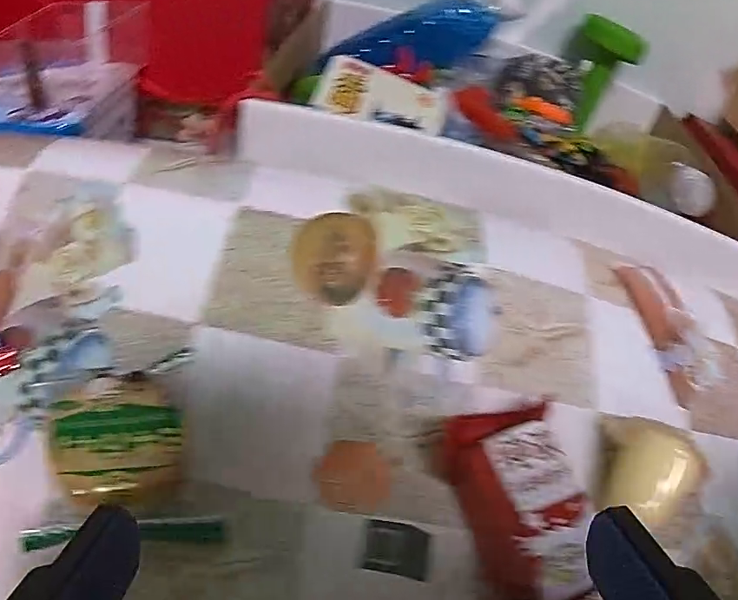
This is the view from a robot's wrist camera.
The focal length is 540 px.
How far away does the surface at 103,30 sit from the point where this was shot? Approximately 0.365 m
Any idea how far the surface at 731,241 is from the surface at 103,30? Approximately 0.514 m
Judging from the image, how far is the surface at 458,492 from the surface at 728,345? Approximately 0.225 m
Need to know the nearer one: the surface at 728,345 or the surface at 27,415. The surface at 27,415
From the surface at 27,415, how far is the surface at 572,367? Approximately 0.242 m
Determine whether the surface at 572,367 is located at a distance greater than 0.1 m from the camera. Yes
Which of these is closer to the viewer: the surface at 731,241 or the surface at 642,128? The surface at 731,241
